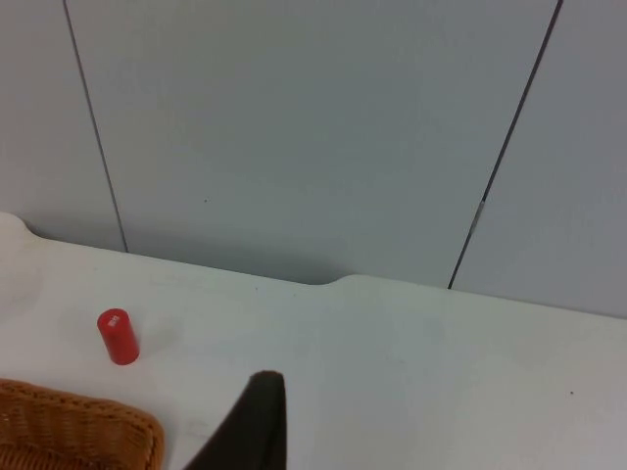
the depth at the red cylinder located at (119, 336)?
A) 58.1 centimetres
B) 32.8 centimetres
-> A) 58.1 centimetres
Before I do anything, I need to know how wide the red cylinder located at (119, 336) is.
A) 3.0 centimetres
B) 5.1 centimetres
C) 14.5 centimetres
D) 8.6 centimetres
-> A) 3.0 centimetres
